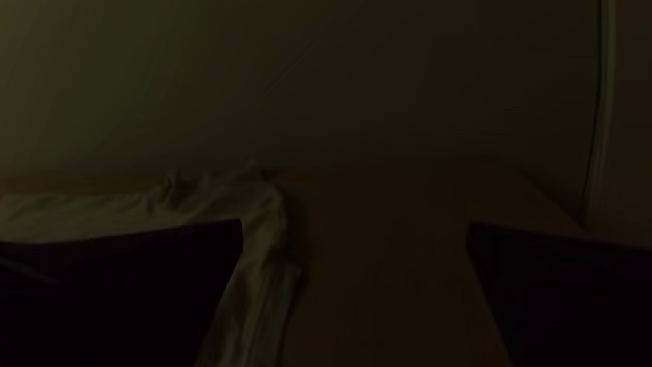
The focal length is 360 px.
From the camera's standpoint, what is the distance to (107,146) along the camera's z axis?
2.017 feet

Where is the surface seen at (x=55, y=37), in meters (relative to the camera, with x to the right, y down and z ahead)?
(-0.563, -0.271, 0.534)

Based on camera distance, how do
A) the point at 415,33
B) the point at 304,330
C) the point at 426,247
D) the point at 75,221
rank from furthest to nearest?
the point at 415,33 → the point at 75,221 → the point at 426,247 → the point at 304,330

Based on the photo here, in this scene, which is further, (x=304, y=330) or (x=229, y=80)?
(x=229, y=80)

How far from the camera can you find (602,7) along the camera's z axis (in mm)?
466

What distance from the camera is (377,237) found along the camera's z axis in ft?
1.208

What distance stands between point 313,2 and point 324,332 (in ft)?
1.529

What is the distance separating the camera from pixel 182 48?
543 mm

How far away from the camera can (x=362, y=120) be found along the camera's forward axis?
57.7 cm

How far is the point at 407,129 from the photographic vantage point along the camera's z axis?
0.580 m

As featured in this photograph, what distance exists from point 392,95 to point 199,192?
334 millimetres

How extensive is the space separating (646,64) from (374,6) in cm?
49.6

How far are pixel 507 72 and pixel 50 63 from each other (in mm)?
888

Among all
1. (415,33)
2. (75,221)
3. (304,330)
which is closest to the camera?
(304,330)

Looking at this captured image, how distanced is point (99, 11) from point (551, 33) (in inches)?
32.69

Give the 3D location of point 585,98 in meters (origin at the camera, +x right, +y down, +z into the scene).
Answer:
(0.492, -0.150, 0.541)

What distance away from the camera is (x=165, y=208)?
46.3 cm

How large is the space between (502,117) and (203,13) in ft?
1.769

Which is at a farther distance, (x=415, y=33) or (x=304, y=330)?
(x=415, y=33)

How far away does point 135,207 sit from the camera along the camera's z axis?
0.471 meters

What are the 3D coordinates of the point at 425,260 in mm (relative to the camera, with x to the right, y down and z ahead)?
(90, 73, 321)

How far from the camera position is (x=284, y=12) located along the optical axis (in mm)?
515
